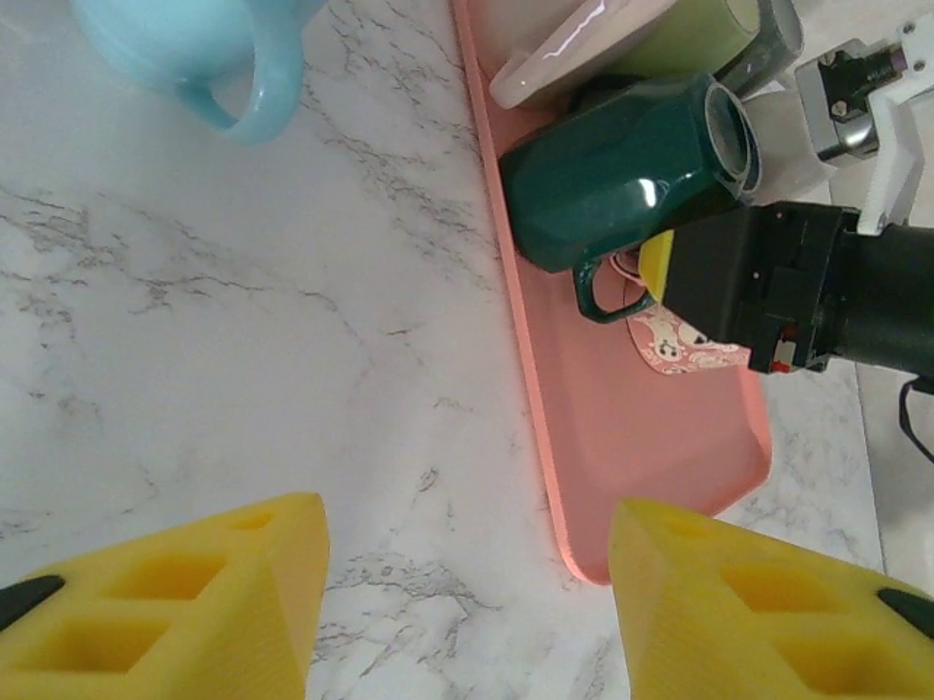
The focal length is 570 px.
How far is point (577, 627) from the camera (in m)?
0.317
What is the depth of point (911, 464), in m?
0.700
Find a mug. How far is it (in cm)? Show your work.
Pixel: (628, 175)
Edge pixels: (524, 255), (731, 93)
Apparent size = √((731 - 524)² + (255 - 93)²) = 263 px
Real size ≈ 12.7 cm
Distance from the camera = focal length · real size / apparent size = 570 · 12.7 / 263 = 27.5 cm
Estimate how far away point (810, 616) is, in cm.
5.8
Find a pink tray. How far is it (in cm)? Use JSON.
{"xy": [642, 438], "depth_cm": 37.9}
